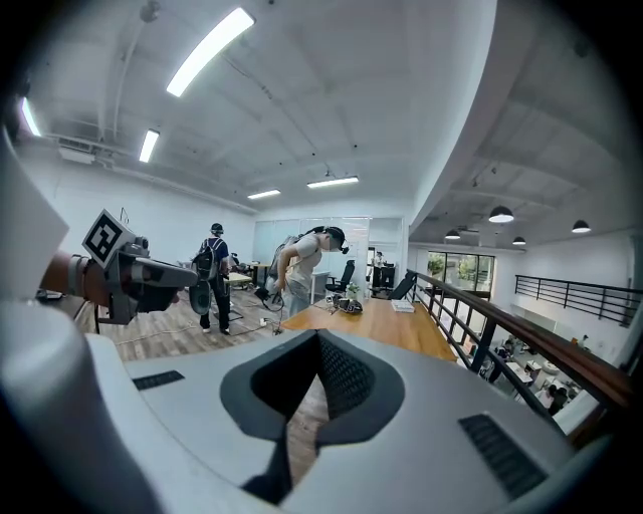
3D dist the point at (377, 170) to the point at (369, 191) (meters): 0.63
3D dist the point at (324, 173) to the point at (220, 297) (meters): 4.14
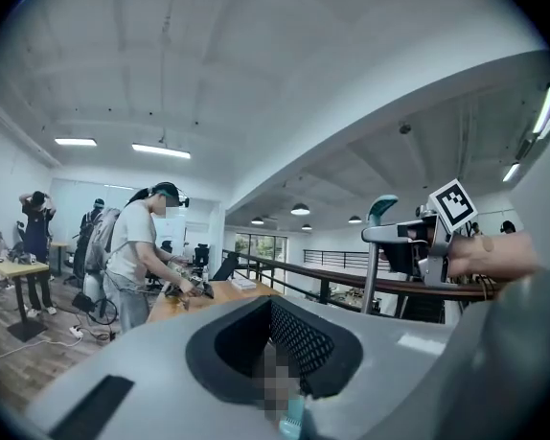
3D dist the point at (350, 135) to the point at (200, 194) (meters): 3.75
3D dist the point at (378, 173) to the point at (384, 168) (meters): 0.31
